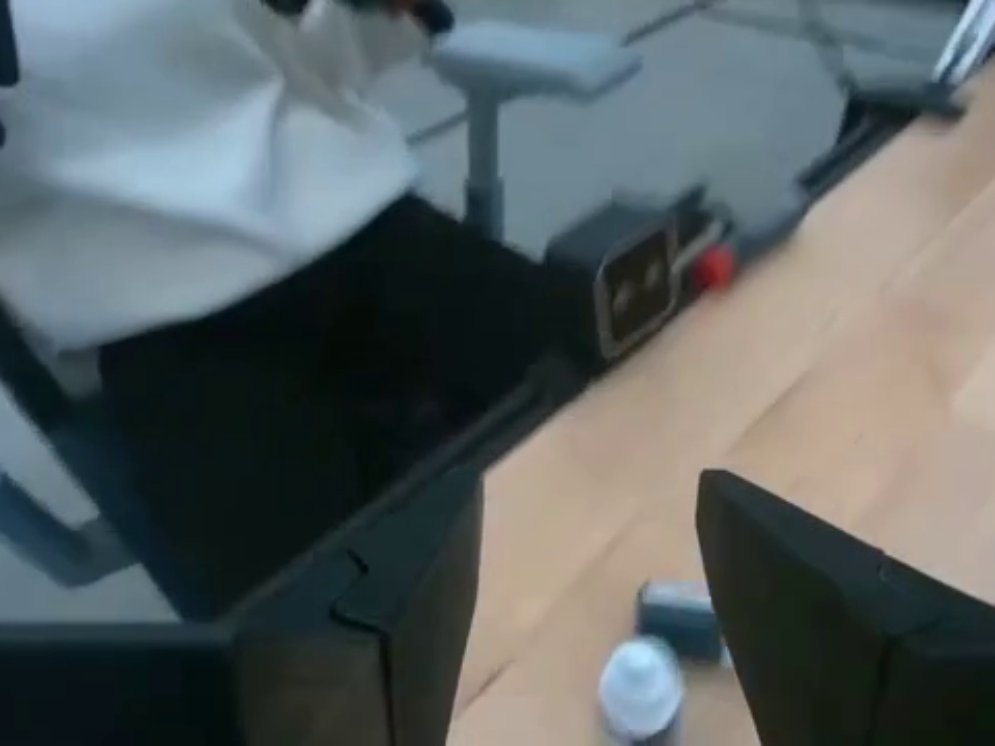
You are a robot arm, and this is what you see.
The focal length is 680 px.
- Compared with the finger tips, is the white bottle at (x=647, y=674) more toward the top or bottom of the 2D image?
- bottom
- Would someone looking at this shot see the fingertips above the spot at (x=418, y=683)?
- yes
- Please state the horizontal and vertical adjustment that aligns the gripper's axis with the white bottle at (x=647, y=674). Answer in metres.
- right 0.013 metres; down 0.055 metres
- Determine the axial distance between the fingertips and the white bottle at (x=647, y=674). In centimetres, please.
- ~1.7 centimetres
